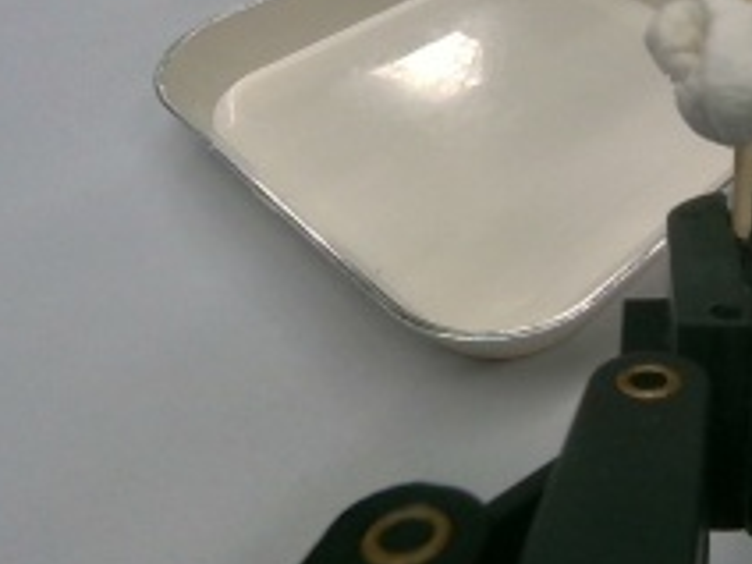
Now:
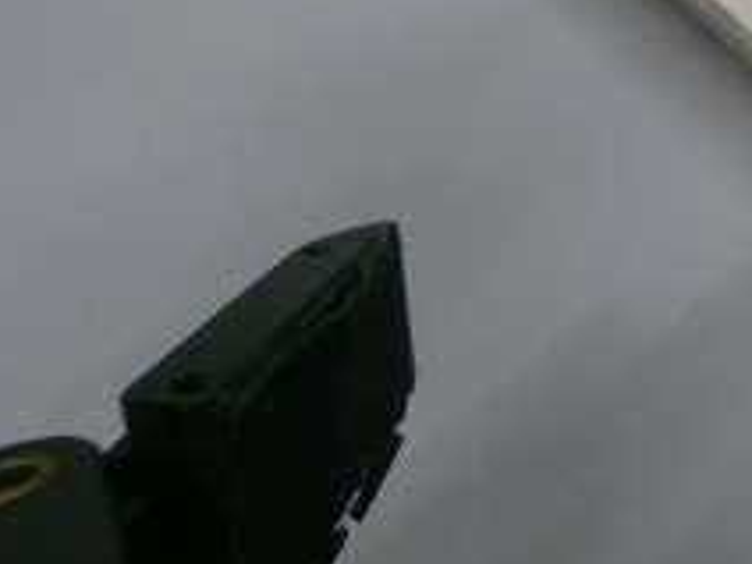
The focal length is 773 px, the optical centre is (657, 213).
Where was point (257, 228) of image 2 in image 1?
out of view
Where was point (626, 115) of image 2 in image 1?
[223, 330]
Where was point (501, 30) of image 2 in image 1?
[124, 269]
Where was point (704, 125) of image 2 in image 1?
[294, 330]
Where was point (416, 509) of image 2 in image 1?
out of view
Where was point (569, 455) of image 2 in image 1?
out of view
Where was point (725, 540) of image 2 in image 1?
out of view
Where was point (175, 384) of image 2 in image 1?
on the gripper
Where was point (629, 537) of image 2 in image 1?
out of view
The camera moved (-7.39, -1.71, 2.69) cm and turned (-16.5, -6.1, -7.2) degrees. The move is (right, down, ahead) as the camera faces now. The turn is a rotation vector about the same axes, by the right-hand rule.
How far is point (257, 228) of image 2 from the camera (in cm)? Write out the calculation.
Match in image 1: out of view, so can't triangulate
Estimated depth ≈ 14.5 cm
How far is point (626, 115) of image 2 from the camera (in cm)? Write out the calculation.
Match in image 1: (223, 330)
Lens distortion: small
Corrected for the turn = (223, 330) rotated by (16.5, 6.1, 7.2) degrees = (326, 58)
Parallax in x = 326 - 626 = -300 px
Pixels from centre = 326 - 657 = -331 px
Depth = (focal length * move right - pixels from centre * move ahead) / parallax = (773 * (-7.39) - (-331) * 2.69) / (-300) = (-5712.47 - (-890.39)) / (-300) = -4822.08 / (-300) = 16.1 cm
